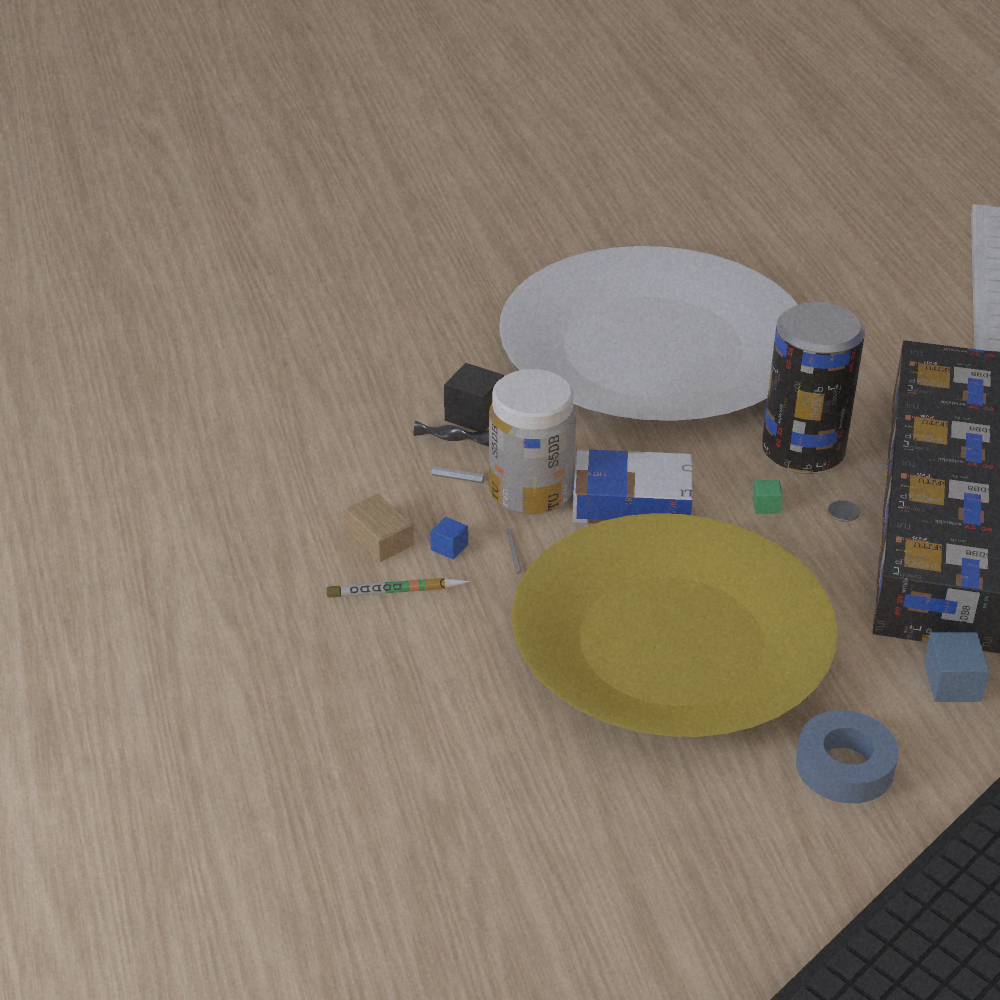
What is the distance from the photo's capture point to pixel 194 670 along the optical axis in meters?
1.212

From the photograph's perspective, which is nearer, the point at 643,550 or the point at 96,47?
the point at 643,550

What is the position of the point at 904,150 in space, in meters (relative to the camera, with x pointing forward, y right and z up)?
(1.789, 0.410, 0.354)

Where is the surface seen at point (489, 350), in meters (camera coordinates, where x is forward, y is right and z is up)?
(1.511, -0.009, 0.128)

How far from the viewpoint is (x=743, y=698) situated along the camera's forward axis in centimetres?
118.3

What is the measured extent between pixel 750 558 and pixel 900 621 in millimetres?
117

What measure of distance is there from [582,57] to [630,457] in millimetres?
754

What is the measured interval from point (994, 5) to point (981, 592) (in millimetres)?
1104

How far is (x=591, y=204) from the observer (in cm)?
170.3

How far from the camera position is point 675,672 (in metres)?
1.207

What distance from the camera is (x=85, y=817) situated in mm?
1111

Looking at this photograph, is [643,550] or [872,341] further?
[872,341]

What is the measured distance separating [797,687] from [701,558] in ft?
0.491

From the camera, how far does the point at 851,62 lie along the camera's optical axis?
6.377ft

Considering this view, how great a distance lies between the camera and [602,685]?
119.4 centimetres

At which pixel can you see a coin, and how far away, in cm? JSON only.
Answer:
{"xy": [843, 511], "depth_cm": 134.3}

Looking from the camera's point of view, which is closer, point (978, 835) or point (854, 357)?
point (978, 835)

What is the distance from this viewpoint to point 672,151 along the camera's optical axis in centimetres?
178.5
